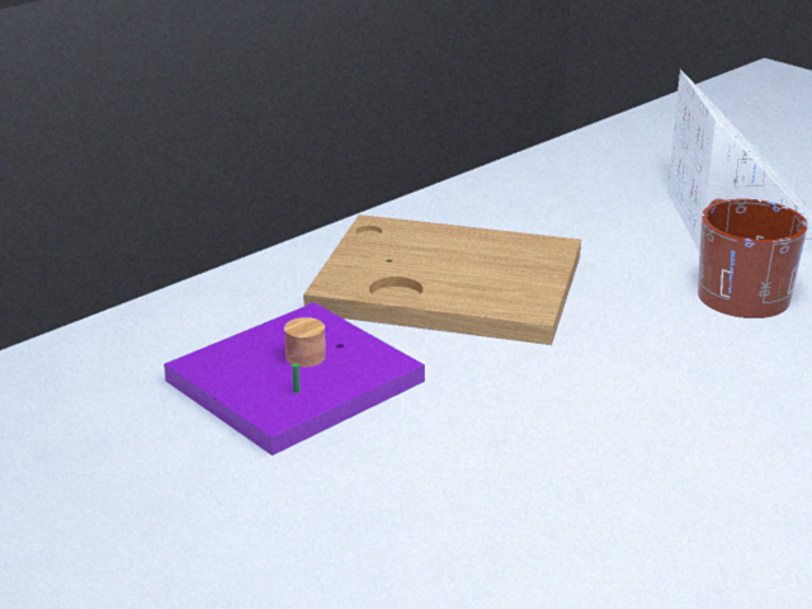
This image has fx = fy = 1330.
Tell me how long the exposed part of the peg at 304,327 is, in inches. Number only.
1.0
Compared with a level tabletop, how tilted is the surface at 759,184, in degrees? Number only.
90
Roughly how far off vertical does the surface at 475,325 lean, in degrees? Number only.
0
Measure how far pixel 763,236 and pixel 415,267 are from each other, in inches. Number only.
12.1
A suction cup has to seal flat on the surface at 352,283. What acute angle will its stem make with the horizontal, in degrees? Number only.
90
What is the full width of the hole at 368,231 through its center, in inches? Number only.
1.0
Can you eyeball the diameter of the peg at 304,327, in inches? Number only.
1.2
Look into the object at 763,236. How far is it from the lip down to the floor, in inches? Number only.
2.7
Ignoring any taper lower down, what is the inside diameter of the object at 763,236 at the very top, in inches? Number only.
3.1
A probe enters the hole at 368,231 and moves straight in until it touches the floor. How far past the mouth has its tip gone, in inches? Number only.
0.2
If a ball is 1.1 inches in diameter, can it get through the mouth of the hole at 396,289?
yes
